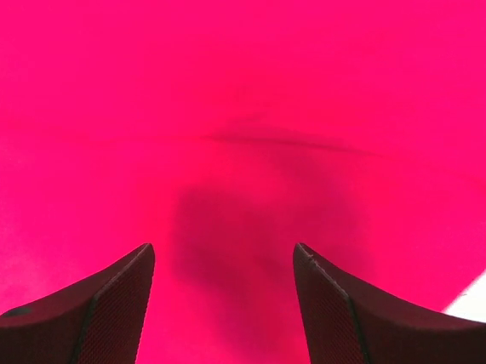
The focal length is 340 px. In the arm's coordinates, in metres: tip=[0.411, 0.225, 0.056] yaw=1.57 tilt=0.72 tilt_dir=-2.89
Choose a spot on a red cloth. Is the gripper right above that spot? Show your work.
Red cloth: at (230, 132)
Where the gripper would land: (235, 234)
Error right in the picture ≈ -0.003 m
Error up in the picture ≈ 0.053 m
Picture right, in the arm's axes = (cos(yaw), sin(yaw)) = (cos(1.57), sin(1.57)) = (0.001, 1.000)
Picture up, in the arm's axes = (-sin(yaw), cos(yaw)) = (-1.000, 0.001)
Move = error right × picture right + error up × picture up = -0.003 × (0.001, 1.000) + 0.053 × (-1.000, 0.001) = (-0.053, -0.003) m
New position = tip + move = (0.411, 0.225) + (-0.053, -0.003) = (0.358, 0.222) m
Distance to move = √((-0.053)² + (-0.003)²) = 0.053 m
Lined up (within 0.02 m)? 0.053 ≥ 0.02, so no
